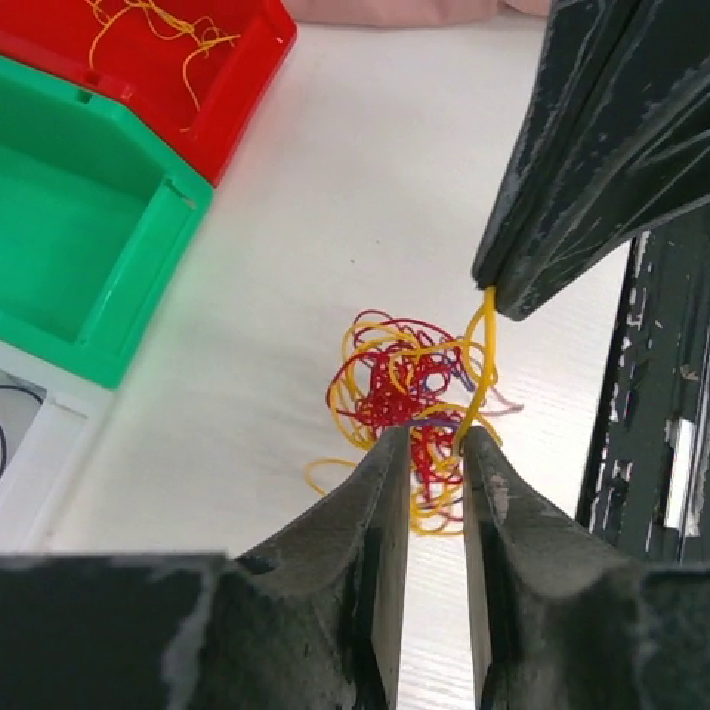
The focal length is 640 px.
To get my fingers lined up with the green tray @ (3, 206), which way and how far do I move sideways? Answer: My estimate is 23.8cm to the left.
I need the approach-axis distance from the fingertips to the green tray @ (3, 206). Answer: Still 20.6cm.
